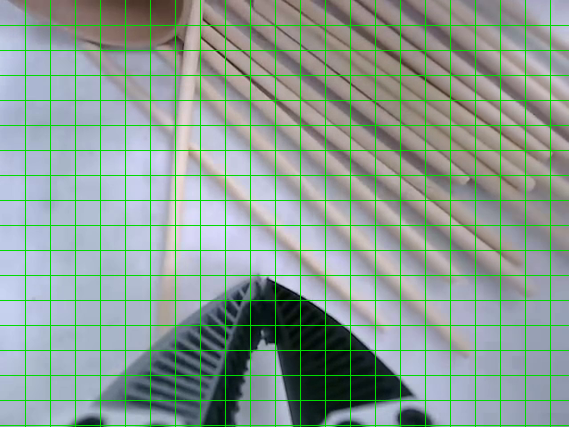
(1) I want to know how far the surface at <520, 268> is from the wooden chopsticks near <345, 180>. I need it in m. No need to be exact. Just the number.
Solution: 0.06
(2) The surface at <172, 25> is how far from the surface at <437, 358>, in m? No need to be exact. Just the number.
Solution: 0.15
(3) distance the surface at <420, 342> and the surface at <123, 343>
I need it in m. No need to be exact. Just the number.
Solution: 0.10
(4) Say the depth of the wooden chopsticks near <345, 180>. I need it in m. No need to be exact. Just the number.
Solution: 0.14
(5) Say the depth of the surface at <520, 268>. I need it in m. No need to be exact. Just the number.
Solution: 0.13
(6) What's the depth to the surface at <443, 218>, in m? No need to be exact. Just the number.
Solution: 0.13
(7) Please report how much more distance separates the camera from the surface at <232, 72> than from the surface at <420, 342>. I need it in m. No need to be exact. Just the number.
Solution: 0.02
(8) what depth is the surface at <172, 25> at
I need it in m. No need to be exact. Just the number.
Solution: 0.15
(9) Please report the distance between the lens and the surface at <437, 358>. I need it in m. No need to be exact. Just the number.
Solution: 0.13
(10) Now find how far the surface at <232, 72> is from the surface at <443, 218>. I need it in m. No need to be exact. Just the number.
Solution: 0.09
